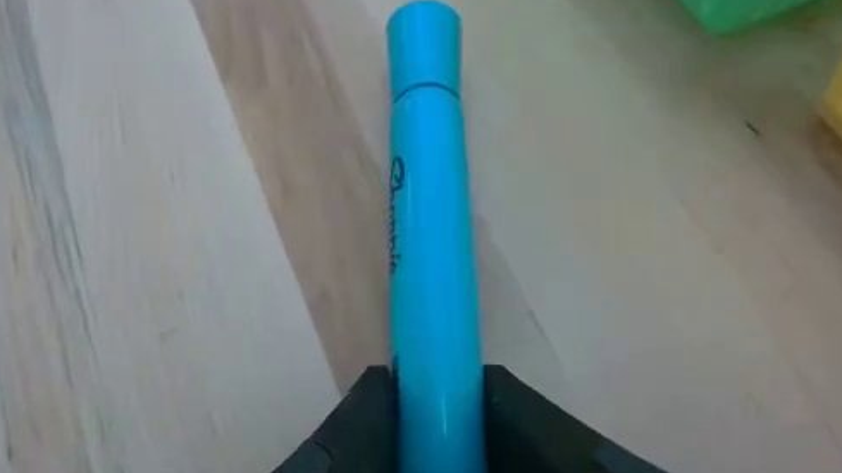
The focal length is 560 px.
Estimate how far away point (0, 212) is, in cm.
12.1
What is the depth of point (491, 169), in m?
0.121
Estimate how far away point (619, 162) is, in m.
0.120
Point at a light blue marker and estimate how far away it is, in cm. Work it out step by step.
Pixel: (436, 307)
Edge pixels: (390, 281), (476, 279)
Span in the image = √((476 - 390)² + (281 - 279)²) = 86 px
True span ≈ 1.6 cm
Depth = focal length × true span / span in the image = 560 × 1.6 / 86 = 10.4 cm
